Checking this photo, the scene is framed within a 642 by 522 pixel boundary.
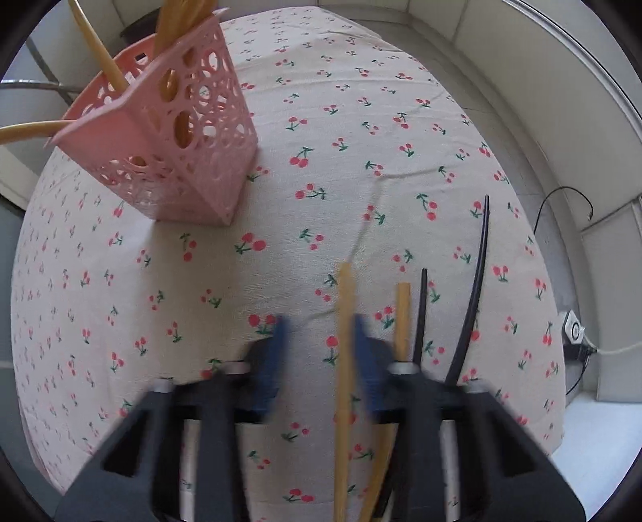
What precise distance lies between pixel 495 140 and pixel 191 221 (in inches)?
28.78

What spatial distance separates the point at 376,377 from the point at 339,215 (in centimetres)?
9.4

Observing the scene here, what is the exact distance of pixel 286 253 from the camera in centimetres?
13.5

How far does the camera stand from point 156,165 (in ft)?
0.255

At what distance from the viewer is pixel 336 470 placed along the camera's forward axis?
101 mm

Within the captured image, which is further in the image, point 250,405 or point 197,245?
point 197,245

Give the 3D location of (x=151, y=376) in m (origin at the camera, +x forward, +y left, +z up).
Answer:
(0.116, 0.106, -0.071)

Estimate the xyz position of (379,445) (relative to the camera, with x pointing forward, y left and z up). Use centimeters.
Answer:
(10.5, -3.2, -10.0)

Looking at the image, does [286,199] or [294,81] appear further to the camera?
[294,81]

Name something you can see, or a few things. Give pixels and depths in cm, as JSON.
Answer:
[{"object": "bamboo chopstick", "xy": [345, 321], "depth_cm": 12.5}]

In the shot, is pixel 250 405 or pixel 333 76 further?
pixel 333 76

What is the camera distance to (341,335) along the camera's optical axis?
0.124m

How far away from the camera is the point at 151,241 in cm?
13.9

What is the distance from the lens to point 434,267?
0.435 ft

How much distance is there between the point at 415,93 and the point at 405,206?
129 millimetres

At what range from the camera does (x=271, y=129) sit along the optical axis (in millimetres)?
161

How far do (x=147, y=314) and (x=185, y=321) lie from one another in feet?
0.102

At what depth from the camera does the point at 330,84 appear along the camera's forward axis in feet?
0.574
